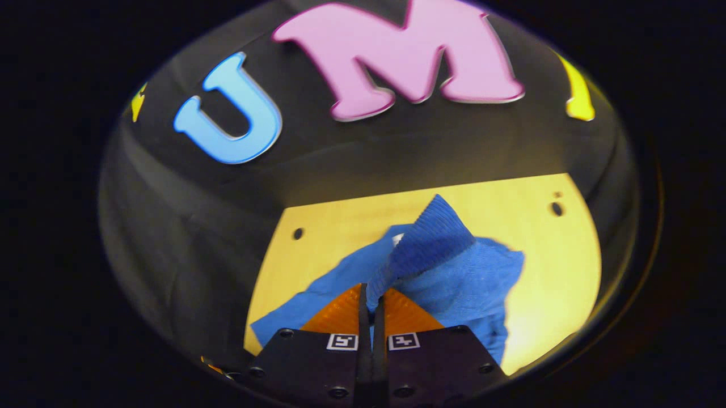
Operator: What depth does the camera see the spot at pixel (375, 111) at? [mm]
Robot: I'd estimate 287 millimetres.
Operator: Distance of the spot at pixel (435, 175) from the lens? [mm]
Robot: It's about 450 millimetres away.
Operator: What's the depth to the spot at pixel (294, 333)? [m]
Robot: Approximately 0.06 metres.
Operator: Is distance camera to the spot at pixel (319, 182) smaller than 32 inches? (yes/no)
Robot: yes
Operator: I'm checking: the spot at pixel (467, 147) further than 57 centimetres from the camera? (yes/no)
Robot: no
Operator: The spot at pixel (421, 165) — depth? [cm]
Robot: That's 42 centimetres.
